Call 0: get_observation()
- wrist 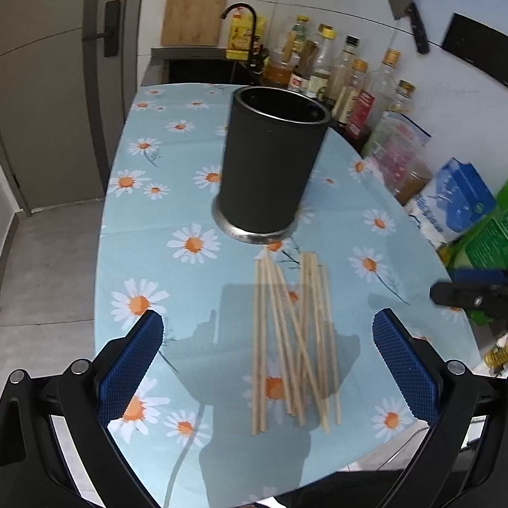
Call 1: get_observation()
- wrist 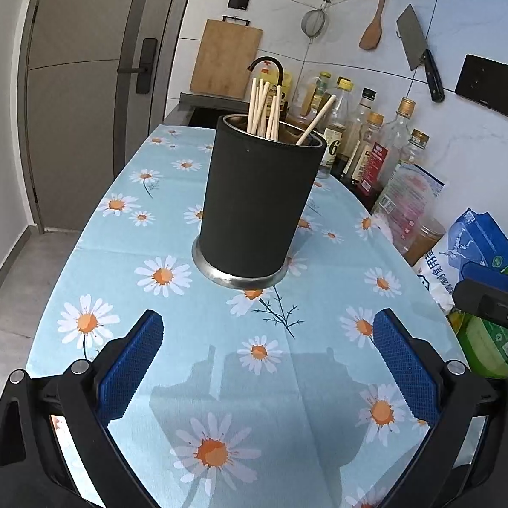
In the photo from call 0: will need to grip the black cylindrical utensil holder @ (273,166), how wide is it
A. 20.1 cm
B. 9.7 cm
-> B
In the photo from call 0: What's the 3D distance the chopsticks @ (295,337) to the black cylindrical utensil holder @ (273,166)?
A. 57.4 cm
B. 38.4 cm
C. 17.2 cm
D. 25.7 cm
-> C
